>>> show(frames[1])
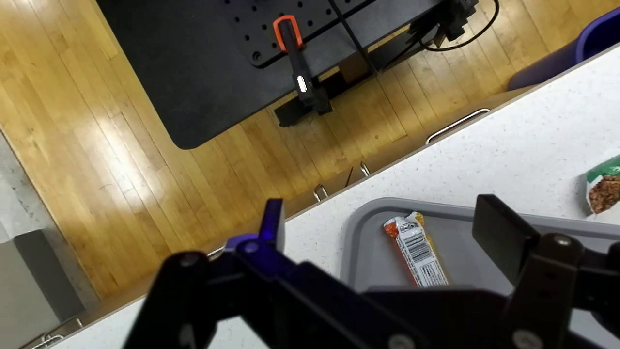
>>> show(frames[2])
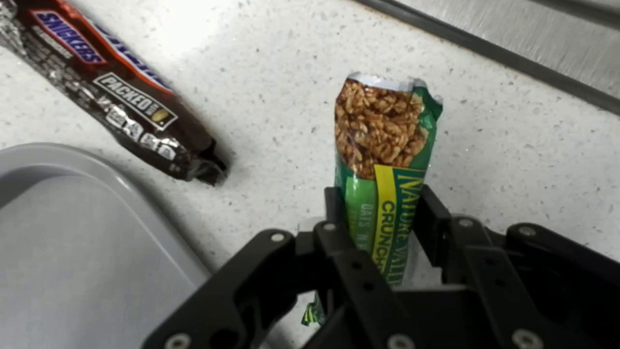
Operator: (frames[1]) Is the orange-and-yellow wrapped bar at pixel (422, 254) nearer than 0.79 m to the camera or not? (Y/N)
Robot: Y
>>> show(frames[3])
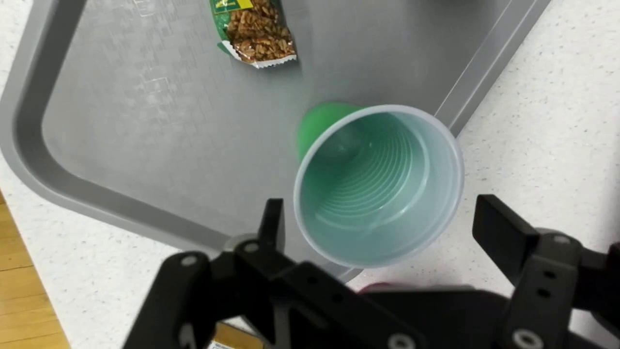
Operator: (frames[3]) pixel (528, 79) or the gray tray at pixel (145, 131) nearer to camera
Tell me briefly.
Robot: Should be the gray tray at pixel (145, 131).
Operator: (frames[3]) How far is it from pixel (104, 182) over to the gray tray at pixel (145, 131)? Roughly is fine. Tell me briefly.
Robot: Looks like 0.05 m.
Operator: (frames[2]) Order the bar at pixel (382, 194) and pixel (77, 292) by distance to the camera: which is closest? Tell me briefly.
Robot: Looks like the bar at pixel (382, 194).
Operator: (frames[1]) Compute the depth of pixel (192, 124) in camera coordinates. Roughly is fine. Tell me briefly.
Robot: Looks like 0.47 m.
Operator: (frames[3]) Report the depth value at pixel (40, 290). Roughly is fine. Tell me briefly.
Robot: The camera is 1.23 m from pixel (40, 290).
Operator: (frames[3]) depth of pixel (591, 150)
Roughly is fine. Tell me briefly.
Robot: It's 0.35 m away.
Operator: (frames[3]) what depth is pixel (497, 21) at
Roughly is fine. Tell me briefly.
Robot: About 0.28 m from the camera.
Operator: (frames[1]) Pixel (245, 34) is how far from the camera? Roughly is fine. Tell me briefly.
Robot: Maybe 0.44 m.
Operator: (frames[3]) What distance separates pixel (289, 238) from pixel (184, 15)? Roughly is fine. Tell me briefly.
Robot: Roughly 0.20 m.
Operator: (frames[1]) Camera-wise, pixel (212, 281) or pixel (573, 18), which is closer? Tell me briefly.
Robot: Pixel (212, 281), I think.
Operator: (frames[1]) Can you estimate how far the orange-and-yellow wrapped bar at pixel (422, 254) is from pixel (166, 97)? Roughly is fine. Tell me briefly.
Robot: approx 0.38 m
